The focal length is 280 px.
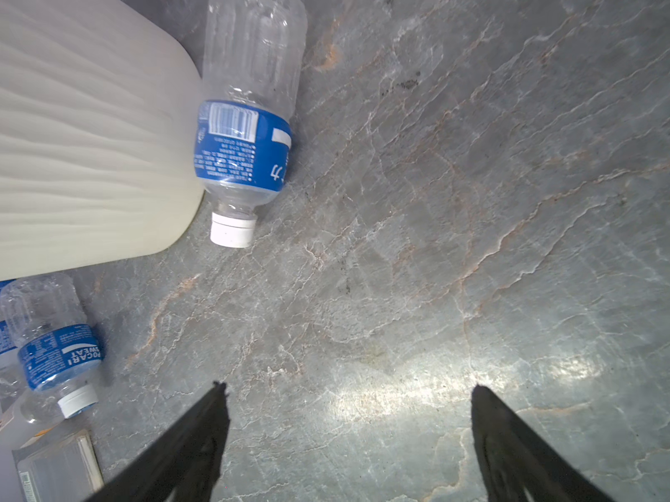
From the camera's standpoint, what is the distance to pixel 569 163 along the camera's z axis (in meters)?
0.150

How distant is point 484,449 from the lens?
8.5 cm

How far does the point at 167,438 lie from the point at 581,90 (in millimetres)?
228

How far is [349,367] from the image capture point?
0.735 ft

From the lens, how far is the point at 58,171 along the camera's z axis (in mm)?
175

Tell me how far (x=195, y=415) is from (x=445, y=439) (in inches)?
7.11

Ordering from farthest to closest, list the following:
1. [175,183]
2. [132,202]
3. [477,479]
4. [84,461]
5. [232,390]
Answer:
[84,461]
[232,390]
[175,183]
[132,202]
[477,479]

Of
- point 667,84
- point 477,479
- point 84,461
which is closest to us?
point 667,84

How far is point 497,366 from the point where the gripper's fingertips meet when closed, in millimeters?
130

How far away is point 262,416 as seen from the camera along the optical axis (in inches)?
10.61

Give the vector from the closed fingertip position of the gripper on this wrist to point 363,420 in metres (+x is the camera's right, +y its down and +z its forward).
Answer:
(0.019, 0.075, 0.127)

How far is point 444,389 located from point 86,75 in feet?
0.968

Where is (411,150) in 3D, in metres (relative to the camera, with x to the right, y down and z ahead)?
(0.053, -0.064, 0.187)

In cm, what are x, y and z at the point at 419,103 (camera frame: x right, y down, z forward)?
(5.7, -9.2, 18.2)

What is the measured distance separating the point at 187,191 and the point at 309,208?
118 mm

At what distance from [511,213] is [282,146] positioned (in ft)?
0.502

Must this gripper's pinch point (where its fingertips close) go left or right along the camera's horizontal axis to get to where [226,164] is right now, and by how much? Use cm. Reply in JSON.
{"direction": "left", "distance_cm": 7.2}

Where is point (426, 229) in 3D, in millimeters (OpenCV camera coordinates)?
(63, -14, 188)

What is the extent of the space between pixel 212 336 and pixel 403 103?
262mm

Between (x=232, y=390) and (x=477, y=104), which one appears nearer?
(x=477, y=104)

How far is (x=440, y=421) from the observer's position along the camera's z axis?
19.6 centimetres

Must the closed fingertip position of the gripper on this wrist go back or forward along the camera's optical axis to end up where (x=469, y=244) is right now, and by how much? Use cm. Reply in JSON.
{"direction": "forward", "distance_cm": 8.1}

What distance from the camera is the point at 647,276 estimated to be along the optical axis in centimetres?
14.0

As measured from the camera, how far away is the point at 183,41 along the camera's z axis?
0.273 m

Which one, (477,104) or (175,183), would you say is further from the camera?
(175,183)

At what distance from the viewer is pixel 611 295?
0.148 metres
